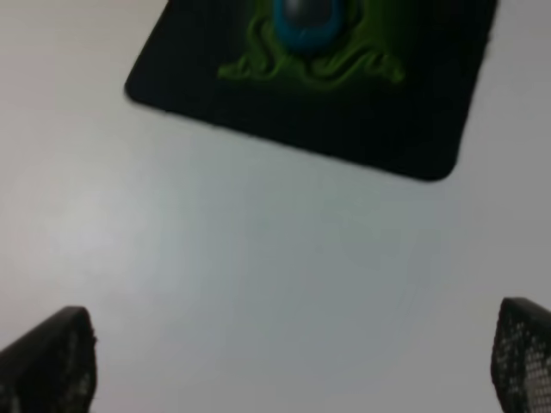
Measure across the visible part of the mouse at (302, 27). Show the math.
Physical size ≈ 5.5 cm
Opposite edges: (275, 27), (341, 27)
Apparent size = 341 - 275 = 66 px
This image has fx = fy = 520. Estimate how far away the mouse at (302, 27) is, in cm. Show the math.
Distance from the camera = focal length · physical size / apparent size = 520 · 5.5 / 66 = 43.3 cm
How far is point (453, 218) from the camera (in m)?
0.38
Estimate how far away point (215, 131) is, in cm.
42.7
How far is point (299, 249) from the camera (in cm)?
38.3
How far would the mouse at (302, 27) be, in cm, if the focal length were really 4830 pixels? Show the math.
Distance from the camera = focal length · physical size / apparent size = 4830 · 5.5 / 66 = 402.5 cm
